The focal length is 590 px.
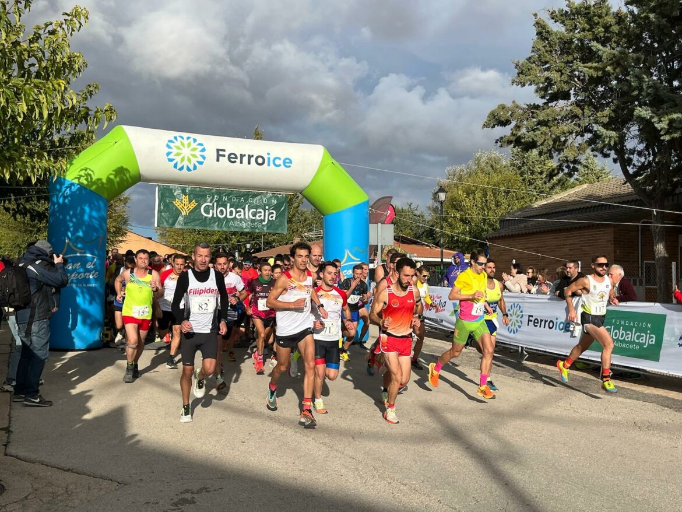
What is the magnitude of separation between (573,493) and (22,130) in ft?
22.1

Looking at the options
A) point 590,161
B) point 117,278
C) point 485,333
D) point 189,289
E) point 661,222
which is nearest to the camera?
point 189,289

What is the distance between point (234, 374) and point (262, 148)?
5.27m

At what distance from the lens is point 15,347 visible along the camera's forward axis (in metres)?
7.50

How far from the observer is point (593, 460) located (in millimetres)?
5039

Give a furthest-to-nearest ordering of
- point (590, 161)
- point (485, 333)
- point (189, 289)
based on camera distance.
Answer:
point (590, 161), point (485, 333), point (189, 289)

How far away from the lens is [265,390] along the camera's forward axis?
7.81 metres

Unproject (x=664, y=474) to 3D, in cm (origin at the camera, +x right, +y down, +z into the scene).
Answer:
(256, 173, 470)

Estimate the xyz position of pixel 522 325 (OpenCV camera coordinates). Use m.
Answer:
(3.31, 1.26, 10.84)

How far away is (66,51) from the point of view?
7324 mm

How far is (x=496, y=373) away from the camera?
30.9ft

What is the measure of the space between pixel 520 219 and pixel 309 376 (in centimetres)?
2154

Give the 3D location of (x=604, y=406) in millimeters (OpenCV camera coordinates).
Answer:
(3169, 1814, 7152)

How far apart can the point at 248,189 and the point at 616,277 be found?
7.47 m

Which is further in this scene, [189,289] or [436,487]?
[189,289]

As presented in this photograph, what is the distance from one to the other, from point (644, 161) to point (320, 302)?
1606cm

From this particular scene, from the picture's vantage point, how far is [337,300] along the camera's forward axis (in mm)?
6898

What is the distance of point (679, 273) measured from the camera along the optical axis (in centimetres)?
2052

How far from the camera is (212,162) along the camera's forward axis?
12.0 m

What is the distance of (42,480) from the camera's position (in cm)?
442

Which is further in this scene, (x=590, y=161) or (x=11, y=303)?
(x=590, y=161)

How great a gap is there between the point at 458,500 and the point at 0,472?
11.3 ft

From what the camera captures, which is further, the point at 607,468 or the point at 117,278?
the point at 117,278
